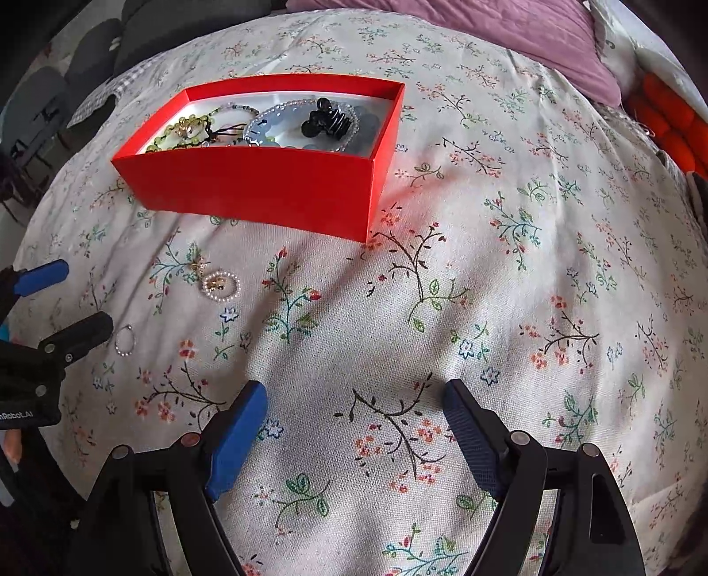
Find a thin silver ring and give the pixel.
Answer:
(124,340)

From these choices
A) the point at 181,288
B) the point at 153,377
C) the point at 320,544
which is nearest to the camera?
the point at 320,544

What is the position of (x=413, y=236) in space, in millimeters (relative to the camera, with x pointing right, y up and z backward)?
(32, 41, -141)

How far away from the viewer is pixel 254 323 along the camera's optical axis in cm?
13.0

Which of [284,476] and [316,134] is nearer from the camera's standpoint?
[284,476]

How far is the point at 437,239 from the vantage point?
141mm

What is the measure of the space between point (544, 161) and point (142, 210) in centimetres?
34.9

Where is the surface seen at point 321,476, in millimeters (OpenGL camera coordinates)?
(-14, -69, -99)

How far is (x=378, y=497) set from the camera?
0.318ft

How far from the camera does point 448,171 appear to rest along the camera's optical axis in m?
0.16

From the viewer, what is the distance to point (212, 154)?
0.332ft

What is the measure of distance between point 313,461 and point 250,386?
0.04 metres

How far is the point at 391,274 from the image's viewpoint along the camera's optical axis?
13.4cm

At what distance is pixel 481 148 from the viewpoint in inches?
7.05

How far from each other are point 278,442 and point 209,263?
106 millimetres

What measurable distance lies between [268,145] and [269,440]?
0.471 ft

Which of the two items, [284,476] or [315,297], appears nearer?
[284,476]

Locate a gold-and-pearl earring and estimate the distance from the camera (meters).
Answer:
(219, 283), 0.137 meters

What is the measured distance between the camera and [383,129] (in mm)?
101

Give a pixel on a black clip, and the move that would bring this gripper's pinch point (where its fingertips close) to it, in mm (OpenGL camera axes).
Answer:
(329, 121), offset (-14, 137, 11)
